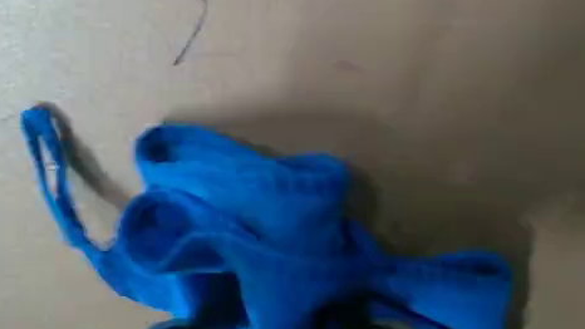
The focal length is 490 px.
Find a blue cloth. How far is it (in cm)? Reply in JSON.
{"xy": [236, 242], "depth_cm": 12.0}
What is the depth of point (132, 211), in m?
0.130
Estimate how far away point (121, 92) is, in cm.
12.9
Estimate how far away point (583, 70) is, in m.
0.126
